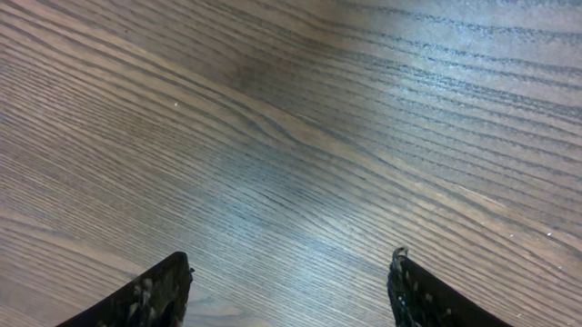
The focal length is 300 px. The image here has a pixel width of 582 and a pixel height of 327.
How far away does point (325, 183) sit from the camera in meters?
0.18

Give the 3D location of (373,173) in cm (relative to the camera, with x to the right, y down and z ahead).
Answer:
(4.8, 0.5, 17.3)

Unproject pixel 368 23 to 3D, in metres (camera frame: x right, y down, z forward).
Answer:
(0.038, -0.069, 0.145)

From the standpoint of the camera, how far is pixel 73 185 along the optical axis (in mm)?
210

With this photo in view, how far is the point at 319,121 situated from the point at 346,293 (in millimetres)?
127

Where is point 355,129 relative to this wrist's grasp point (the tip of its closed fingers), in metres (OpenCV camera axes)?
(0.036, -0.053, 0.070)

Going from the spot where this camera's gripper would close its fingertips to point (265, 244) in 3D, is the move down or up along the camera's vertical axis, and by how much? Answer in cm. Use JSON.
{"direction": "down", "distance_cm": 2.2}

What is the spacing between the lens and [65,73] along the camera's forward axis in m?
0.18

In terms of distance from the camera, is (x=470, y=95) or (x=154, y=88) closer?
(x=470, y=95)

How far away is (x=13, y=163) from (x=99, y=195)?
0.220 ft

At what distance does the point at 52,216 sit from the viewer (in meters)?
0.22

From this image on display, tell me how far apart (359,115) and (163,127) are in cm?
11.8

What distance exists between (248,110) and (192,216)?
8.8 cm

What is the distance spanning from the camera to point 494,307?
0.642ft

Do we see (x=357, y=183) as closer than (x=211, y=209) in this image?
Yes

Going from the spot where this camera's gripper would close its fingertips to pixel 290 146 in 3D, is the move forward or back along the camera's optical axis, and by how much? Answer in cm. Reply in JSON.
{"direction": "forward", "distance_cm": 7.9}

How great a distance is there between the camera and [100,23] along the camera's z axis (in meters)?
0.16

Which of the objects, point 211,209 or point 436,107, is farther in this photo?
point 211,209

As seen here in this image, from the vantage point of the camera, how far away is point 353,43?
149mm

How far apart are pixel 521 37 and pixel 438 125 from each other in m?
0.05

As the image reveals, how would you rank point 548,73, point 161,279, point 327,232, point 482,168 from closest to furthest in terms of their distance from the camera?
1. point 161,279
2. point 548,73
3. point 482,168
4. point 327,232

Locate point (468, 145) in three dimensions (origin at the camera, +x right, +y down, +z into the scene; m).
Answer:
(0.096, -0.010, 0.159)

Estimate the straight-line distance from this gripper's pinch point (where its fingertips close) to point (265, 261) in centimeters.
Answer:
12.1

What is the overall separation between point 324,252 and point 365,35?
0.14 meters

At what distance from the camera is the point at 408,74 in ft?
0.49

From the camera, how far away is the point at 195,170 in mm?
190

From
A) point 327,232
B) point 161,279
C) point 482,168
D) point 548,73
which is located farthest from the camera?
point 327,232
